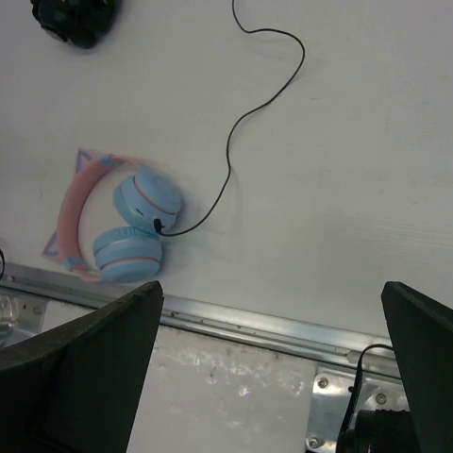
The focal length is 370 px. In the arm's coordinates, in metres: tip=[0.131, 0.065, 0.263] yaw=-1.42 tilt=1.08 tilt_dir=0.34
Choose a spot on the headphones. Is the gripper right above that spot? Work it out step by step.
Headphones: pixel (126, 252)
Spot straight below the gripper: (358, 297)
Offset right in the picture ≈ -0.257 m
Offset up in the picture ≈ 0.055 m
Picture right, in the arm's axes = (cos(yaw), sin(yaw)) = (cos(-1.42), sin(-1.42)) = (0.150, -0.989)
Picture up, in the arm's axes = (-sin(yaw), cos(yaw)) = (0.989, 0.150)
Move = offset right × picture right + offset up × picture up = -0.257 × (0.150, -0.989) + 0.055 × (0.989, 0.150) = (0.016, 0.262) m
Goal = tip + move = (0.131, 0.065) + (0.016, 0.262) = (0.147, 0.327) m
Length of the move = √(0.016² + 0.262²) = 0.262 m
Lined up (within 0.02 m)? 0.262 ≥ 0.02, so no
